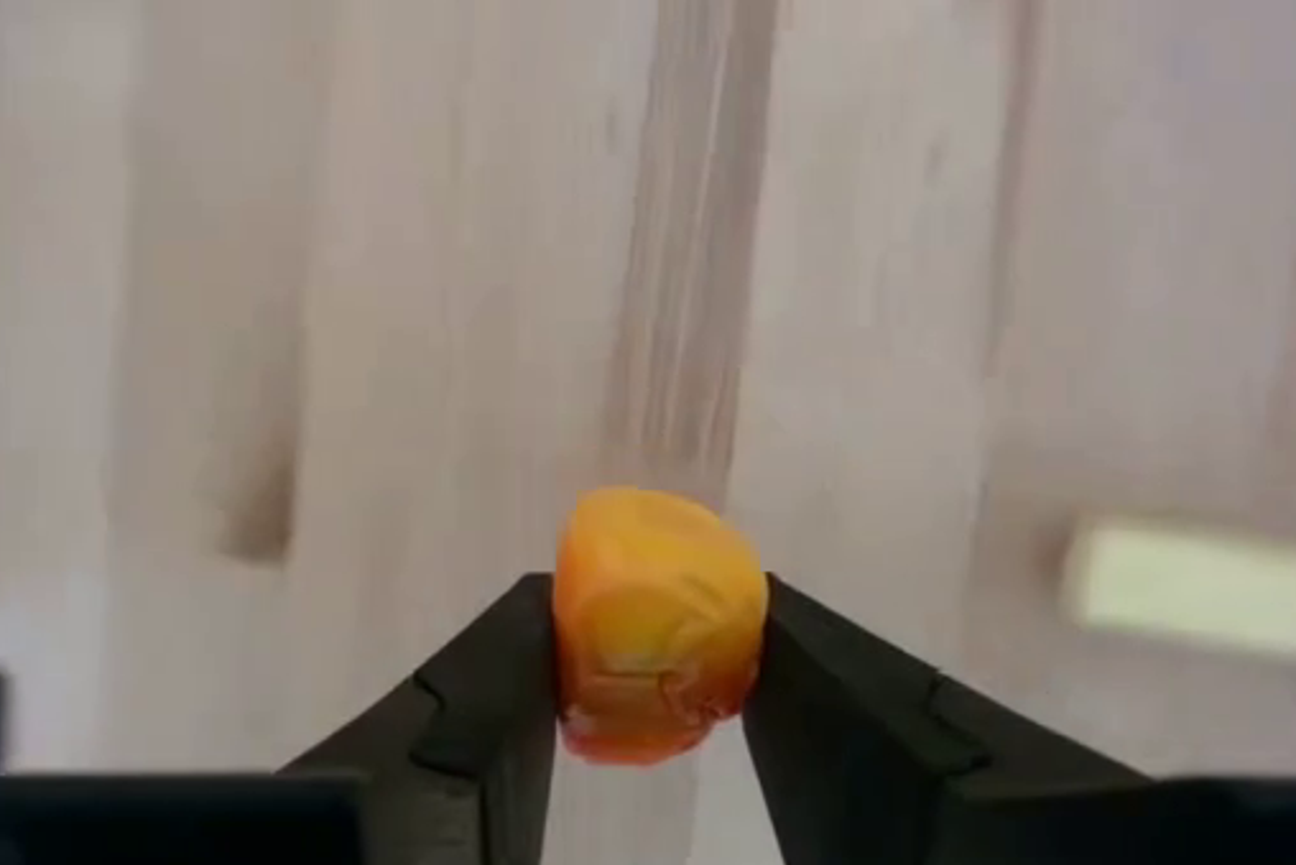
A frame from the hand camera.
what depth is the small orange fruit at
88mm

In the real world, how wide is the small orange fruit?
23mm

